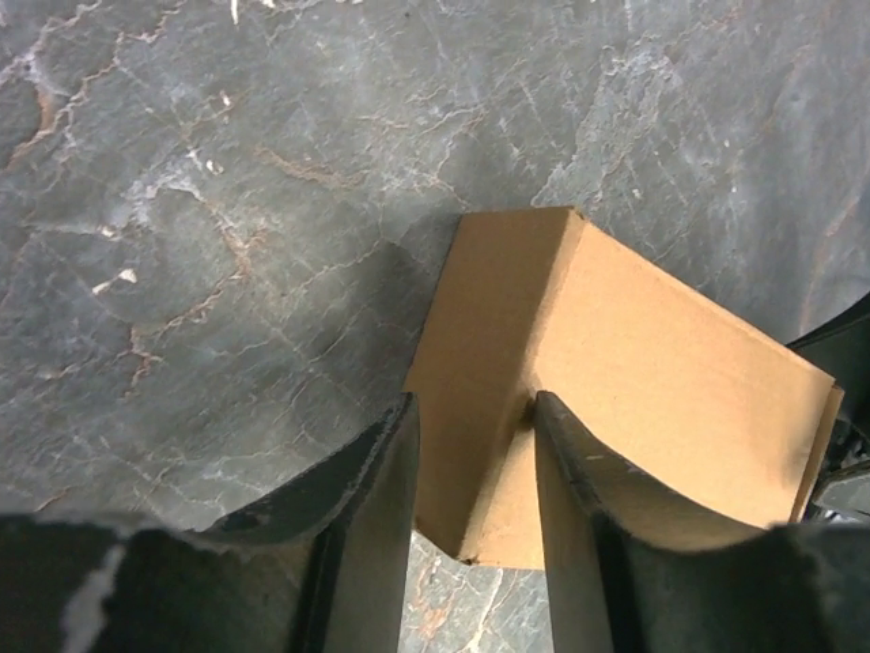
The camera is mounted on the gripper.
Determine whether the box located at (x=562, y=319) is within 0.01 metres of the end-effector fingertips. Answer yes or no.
no
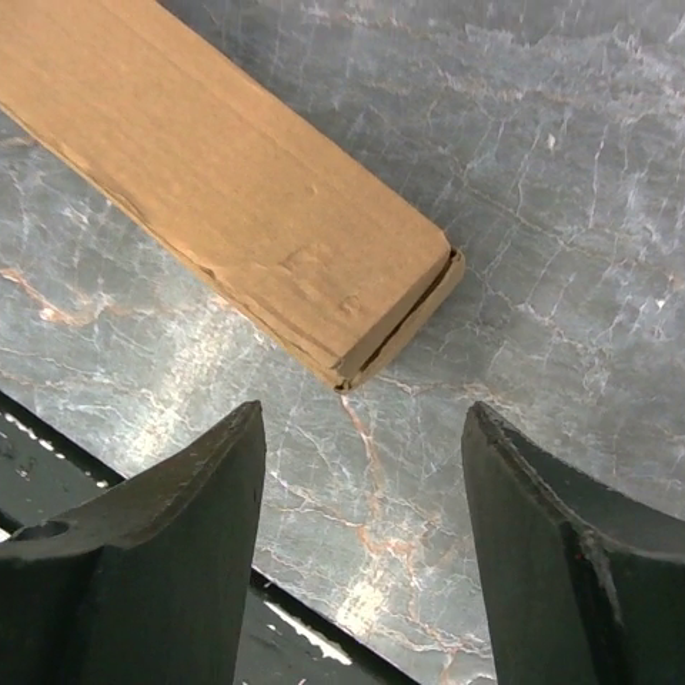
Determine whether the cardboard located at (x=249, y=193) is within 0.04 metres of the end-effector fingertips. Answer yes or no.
no
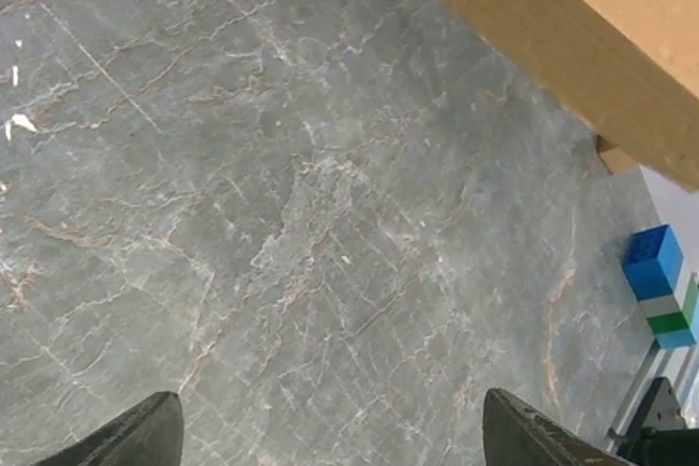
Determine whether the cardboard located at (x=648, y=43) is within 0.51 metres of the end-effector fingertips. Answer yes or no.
yes
